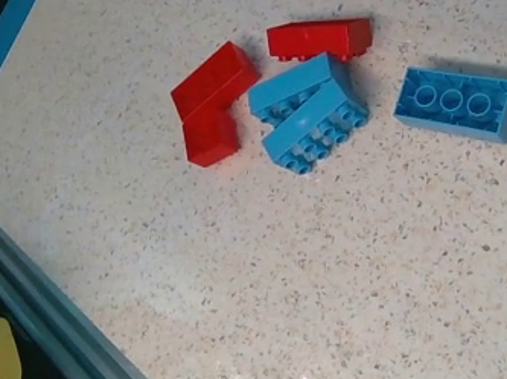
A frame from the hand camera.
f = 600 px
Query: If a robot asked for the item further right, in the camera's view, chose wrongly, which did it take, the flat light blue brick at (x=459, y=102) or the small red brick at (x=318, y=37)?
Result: the small red brick
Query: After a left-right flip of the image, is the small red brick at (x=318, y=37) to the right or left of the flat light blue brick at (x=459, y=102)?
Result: right
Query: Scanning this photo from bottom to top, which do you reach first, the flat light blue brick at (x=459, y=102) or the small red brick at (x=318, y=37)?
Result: the flat light blue brick
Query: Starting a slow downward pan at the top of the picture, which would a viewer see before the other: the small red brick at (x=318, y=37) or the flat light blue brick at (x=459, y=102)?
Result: the small red brick
